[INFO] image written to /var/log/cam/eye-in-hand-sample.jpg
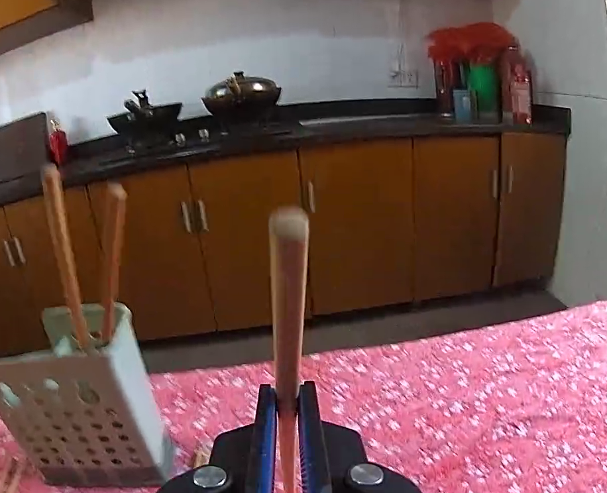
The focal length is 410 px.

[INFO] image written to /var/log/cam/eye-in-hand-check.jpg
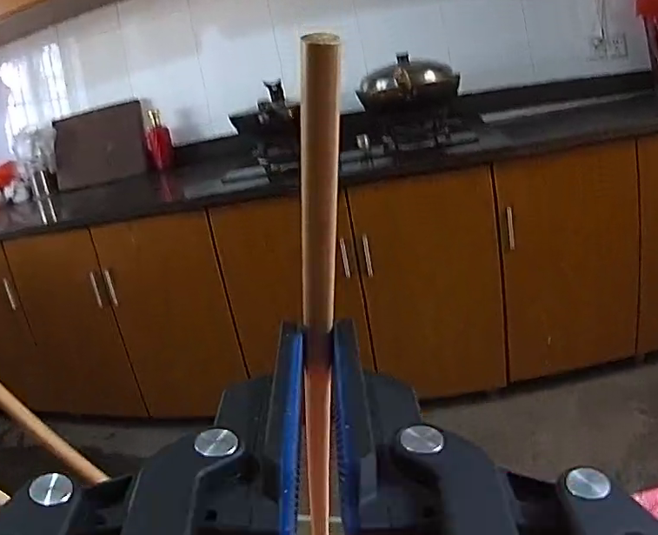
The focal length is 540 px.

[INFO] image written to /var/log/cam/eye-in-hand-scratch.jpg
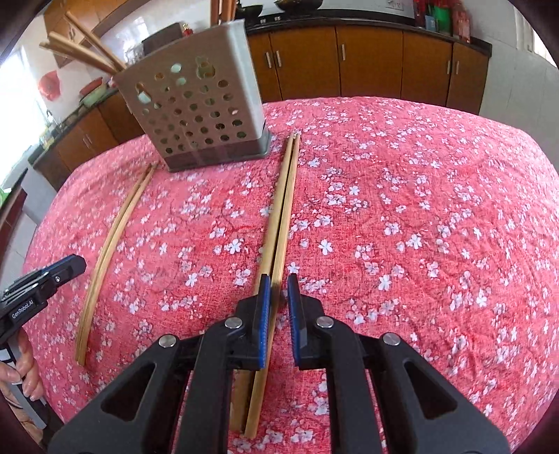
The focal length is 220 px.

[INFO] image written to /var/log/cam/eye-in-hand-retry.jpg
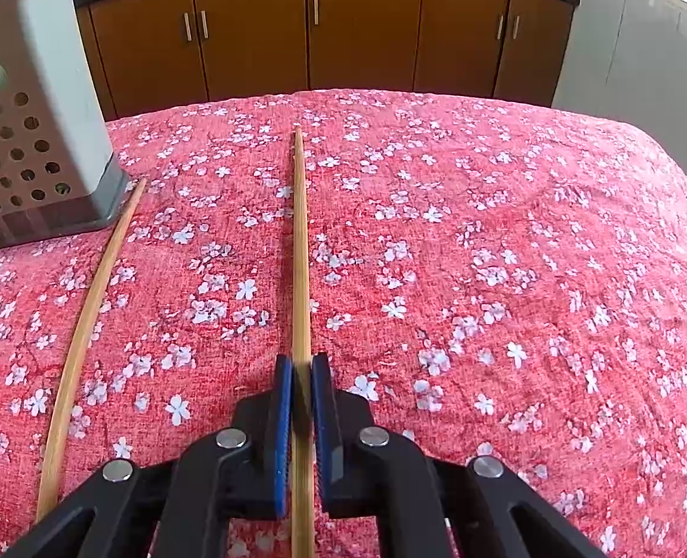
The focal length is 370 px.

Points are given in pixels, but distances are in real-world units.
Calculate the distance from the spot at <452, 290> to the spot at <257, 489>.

Roughly 0.4 feet in a straight line.

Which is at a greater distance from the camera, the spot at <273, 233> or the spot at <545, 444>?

I think the spot at <273, 233>.

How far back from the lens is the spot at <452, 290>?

I'd estimate 0.5 feet.

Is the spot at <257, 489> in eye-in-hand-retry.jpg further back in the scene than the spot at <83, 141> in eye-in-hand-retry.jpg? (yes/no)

No.

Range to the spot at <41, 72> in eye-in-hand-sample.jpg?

That's 5.3 feet.

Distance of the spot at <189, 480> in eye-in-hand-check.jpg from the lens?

0.2 feet.

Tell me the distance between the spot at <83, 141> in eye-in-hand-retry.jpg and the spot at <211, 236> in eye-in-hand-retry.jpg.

Somewhere around 0.3 feet.

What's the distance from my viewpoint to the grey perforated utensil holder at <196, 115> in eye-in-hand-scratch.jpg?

Looks like 0.6 feet.

